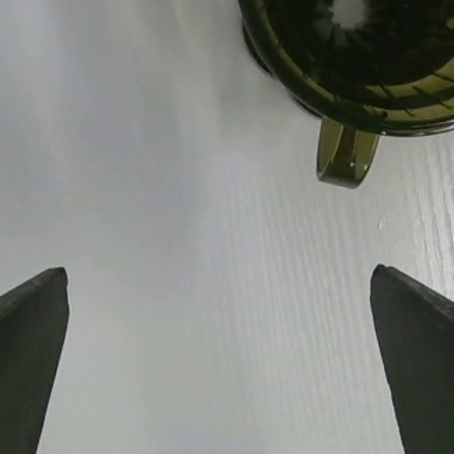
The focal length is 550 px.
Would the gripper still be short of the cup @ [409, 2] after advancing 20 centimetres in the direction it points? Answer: no
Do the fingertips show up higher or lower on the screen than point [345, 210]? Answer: lower
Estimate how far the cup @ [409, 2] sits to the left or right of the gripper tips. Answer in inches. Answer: 3.1 inches to the right
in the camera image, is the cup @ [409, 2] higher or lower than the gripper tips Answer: higher
